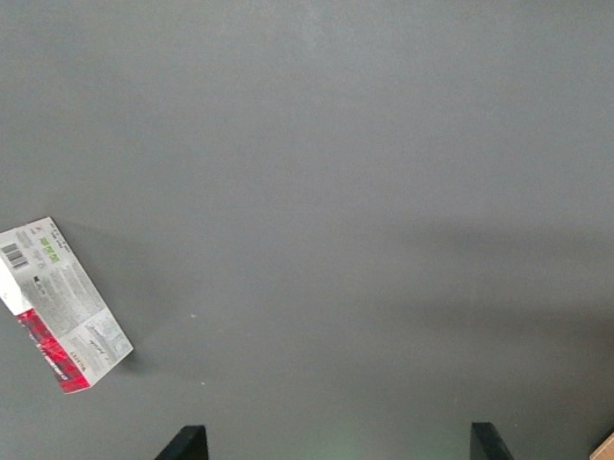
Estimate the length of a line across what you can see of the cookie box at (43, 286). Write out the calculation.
True span ≈ 21.0 cm
Endpoints: (8, 231), (101, 378)
Span in the image = √((101 − 8)² + (378 − 231)²) = 174 px
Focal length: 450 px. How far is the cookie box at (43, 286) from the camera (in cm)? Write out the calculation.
Distance from the camera = focal length × true span ÷ span in the image = 450 × 21.0 ÷ 174 = 54.3 cm
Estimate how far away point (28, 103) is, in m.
0.537
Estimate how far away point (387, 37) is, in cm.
47.6
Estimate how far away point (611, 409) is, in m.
0.625
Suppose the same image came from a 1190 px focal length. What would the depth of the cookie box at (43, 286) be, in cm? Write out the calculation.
Distance from the camera = focal length × true span ÷ span in the image = 1190 × 21.0 ÷ 174 = 143.6 cm
